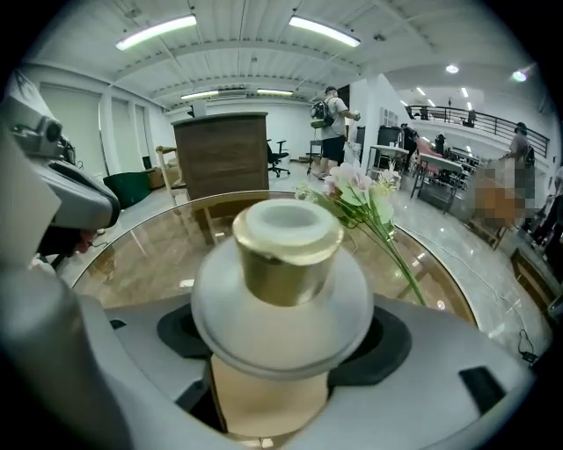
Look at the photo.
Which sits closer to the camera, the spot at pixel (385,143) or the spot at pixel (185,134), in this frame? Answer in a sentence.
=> In this photo, of the spot at pixel (385,143) and the spot at pixel (185,134), the one closer to the camera is the spot at pixel (185,134).
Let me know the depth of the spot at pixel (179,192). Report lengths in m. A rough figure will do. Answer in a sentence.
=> Relative to the camera, the spot at pixel (179,192) sits at a depth of 0.7 meters.
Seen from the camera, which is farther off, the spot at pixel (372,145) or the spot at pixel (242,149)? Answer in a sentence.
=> Out of the spot at pixel (372,145) and the spot at pixel (242,149), the one further from the camera is the spot at pixel (372,145).
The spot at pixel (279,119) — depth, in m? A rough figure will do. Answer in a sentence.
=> From the viewpoint of this photo, the spot at pixel (279,119) is 4.4 meters away.
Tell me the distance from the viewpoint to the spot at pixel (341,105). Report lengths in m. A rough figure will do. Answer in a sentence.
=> Relative to the camera, the spot at pixel (341,105) sits at a depth of 1.5 meters.
